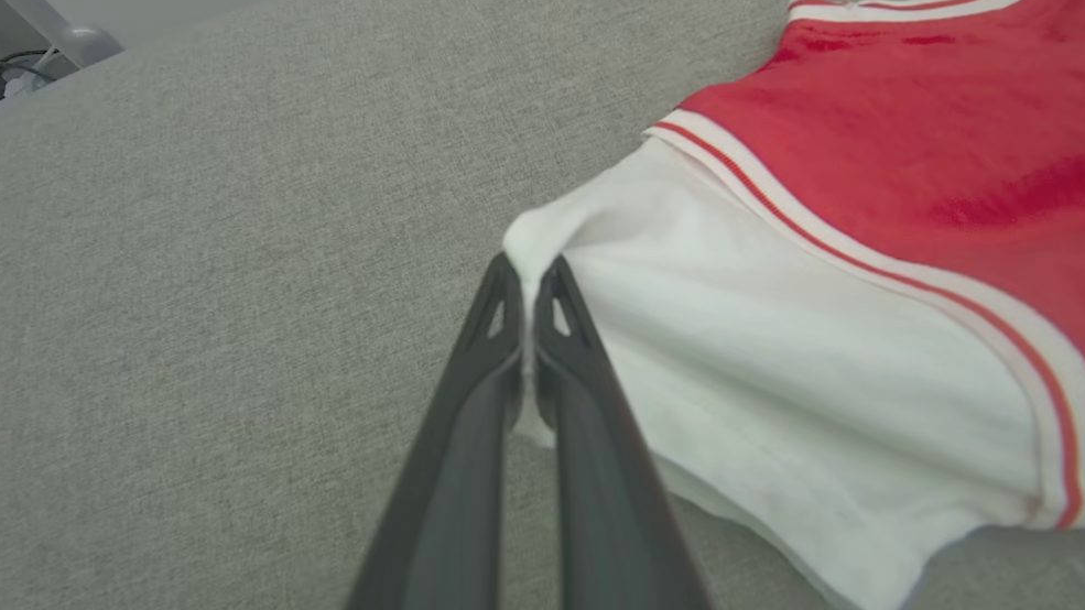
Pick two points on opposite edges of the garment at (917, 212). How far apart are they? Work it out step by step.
Actual size ~ 17.3 cm
Edge pixels: (834, 2), (1042, 526)
Size in pixels = sqrt((1042 - 834)**2 + (526 - 2)**2) = 564 px
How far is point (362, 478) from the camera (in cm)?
15.1
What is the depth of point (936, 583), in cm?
12.4
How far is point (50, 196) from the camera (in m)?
0.23
